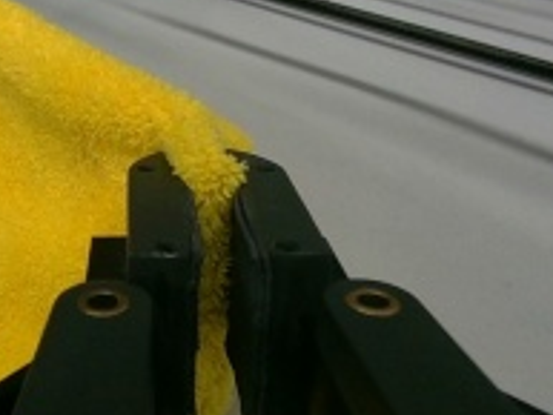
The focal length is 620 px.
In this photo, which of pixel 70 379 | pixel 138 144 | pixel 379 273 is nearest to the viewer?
pixel 70 379

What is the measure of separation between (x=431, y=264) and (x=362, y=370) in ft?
0.348

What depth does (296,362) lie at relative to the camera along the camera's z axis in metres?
0.080

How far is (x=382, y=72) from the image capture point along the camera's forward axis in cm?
19.9

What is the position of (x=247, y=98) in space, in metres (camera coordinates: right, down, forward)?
(-0.009, -0.035, 0.200)

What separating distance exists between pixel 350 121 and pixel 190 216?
114mm

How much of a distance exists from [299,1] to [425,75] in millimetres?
52

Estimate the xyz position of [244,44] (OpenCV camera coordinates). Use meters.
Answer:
(-0.011, -0.056, 0.213)

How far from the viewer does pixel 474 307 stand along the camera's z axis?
15.8 centimetres

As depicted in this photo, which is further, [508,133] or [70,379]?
[508,133]

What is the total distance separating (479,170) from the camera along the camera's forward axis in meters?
0.177

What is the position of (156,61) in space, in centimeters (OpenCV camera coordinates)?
(-4.2, -5.2, 21.4)

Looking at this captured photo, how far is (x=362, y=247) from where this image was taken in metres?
0.168

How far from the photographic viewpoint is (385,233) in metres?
0.170

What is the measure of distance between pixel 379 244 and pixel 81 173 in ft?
0.265

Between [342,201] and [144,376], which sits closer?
[144,376]

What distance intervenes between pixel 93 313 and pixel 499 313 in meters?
0.115

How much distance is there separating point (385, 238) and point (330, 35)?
7.7 cm

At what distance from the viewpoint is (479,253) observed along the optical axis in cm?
16.5

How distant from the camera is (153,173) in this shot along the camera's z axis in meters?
0.096

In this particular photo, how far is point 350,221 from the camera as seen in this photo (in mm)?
173

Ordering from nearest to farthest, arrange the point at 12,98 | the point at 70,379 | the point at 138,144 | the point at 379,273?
the point at 70,379, the point at 138,144, the point at 12,98, the point at 379,273

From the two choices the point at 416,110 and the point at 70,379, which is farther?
the point at 416,110
